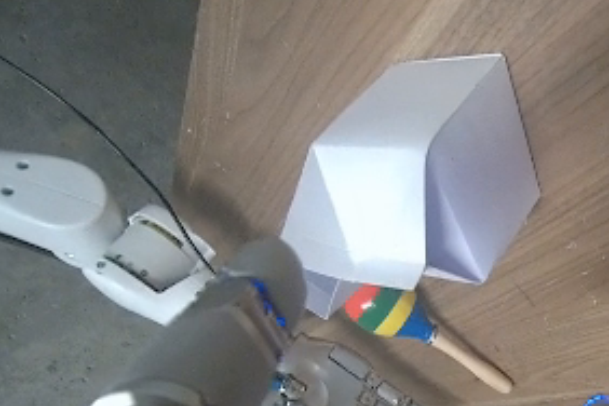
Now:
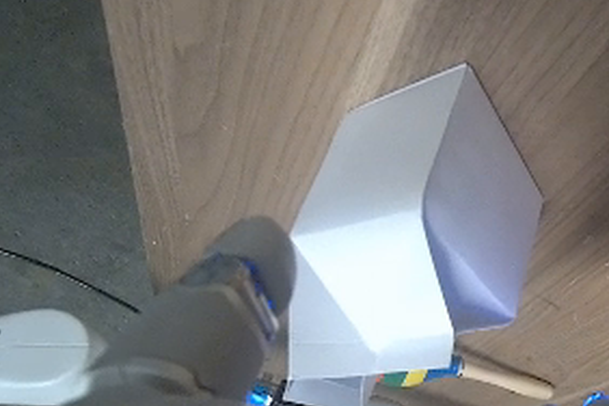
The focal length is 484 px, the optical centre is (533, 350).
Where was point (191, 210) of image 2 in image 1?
[233, 110]
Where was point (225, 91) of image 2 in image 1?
[296, 13]
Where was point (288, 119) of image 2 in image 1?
[342, 54]
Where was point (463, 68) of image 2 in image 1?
[498, 56]
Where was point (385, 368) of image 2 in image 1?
[359, 279]
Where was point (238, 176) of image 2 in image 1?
[284, 91]
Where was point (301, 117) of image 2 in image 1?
[353, 56]
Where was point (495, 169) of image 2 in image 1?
[503, 149]
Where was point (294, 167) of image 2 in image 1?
[336, 99]
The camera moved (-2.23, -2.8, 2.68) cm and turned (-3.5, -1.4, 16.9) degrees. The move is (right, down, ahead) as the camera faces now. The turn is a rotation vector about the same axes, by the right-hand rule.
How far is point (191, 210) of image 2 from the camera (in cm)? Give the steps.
In image 1: (233, 110)
Lens distortion: small, but non-square pixels can throw off triangulation
Depth by eye ~ 35.5 cm
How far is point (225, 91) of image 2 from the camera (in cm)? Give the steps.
In image 1: (296, 13)
Lens distortion: small, but non-square pixels can throw off triangulation
Depth by eye ~ 25.2 cm
